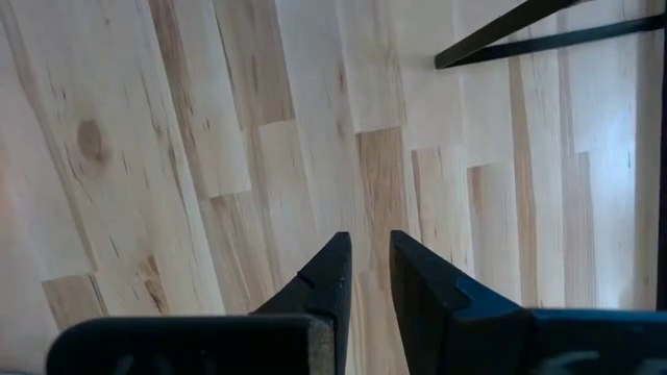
**How far into the scene is point column 101, row 157, counting from the camera? Tell me briefly.**
Maybe 25.3 centimeters.

**From this vantage point, how far off is point column 281, row 57? Tell me briefly.**
Close to 25.5 centimeters.

**Say the depth of point column 474, row 190. Tell me briefly.**
Looks like 29.2 centimeters.

